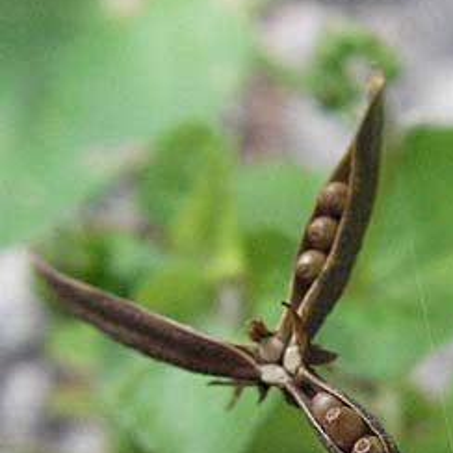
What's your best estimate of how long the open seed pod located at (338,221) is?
~1.1 cm

